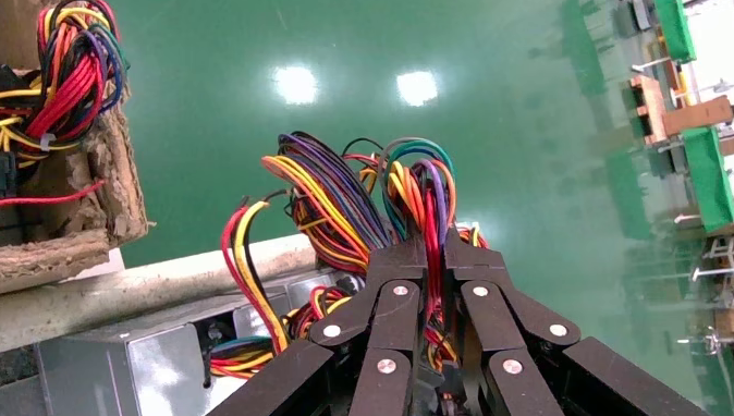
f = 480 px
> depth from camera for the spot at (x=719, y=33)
approx. 5129 mm
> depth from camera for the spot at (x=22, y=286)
approx. 244 mm
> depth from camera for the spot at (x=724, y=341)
approx. 5231 mm
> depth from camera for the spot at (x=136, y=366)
approx. 233 mm
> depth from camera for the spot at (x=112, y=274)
approx. 292 mm
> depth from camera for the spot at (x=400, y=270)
approx. 126 mm
